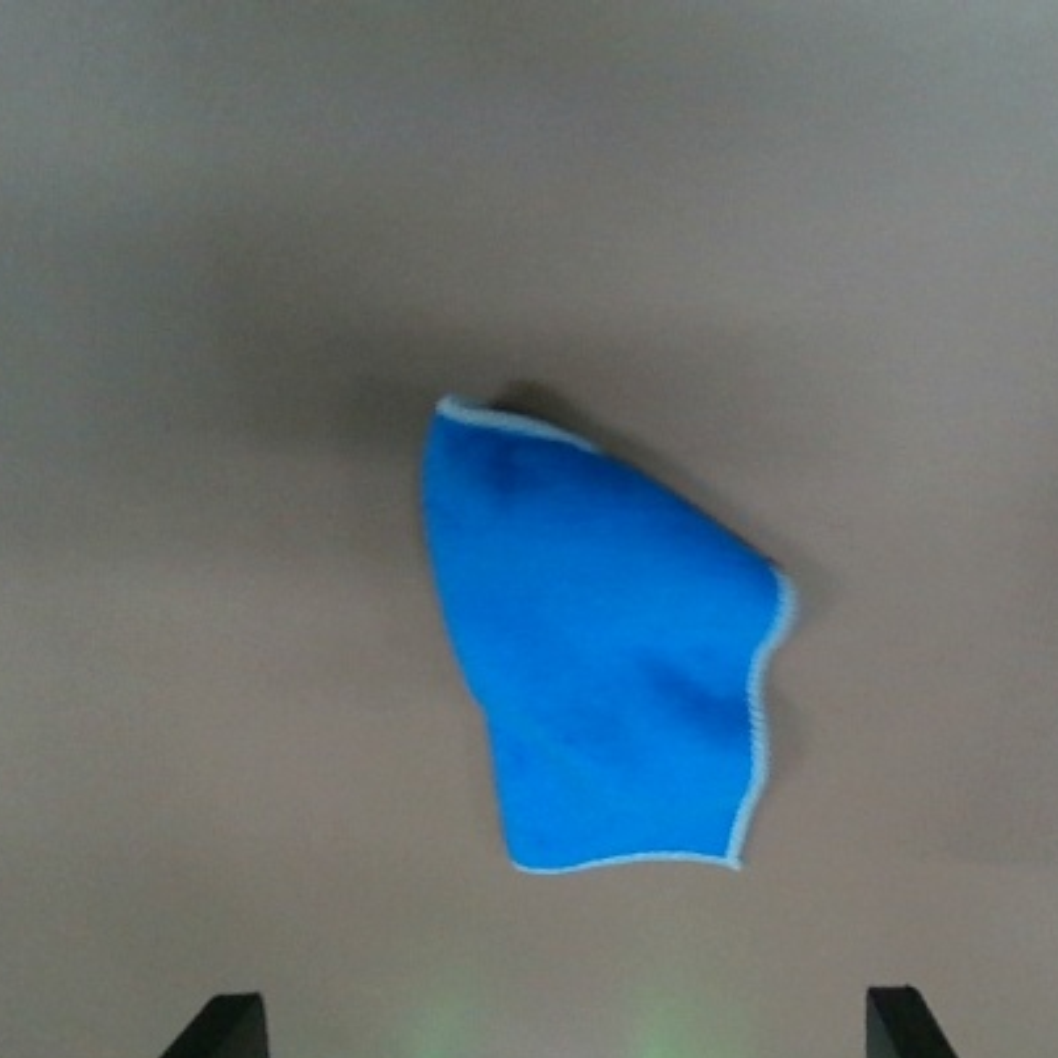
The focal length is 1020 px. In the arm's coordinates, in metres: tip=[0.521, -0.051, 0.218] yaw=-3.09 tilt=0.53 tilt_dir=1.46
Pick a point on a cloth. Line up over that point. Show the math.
Cloth: at (607, 647)
Spot straight below the gripper: (660, 415)
Gap right in the picture ≈ -0.019 m
Gap up in the picture ≈ -0.088 m
Picture right, in the arm's axes = (cos(yaw), sin(yaw)) = (cos(-3.09), sin(-3.09)) = (-0.999, -0.052)
Picture up, in the arm's axes = (-sin(yaw), cos(yaw)) = (0.052, -0.999)
Move = gap right × picture right + gap up × picture up = -0.019 × (-0.999, -0.052) + (-0.088) × (0.052, -0.999) = (0.014, 0.089) m
New position = tip + move = (0.521, -0.051) + (0.014, 0.089) = (0.535, 0.038) m
Distance to move = √(0.014² + 0.089²) = 0.090 m
Already lined up (within 0.02 m)? 0.090 ≥ 0.02, so no
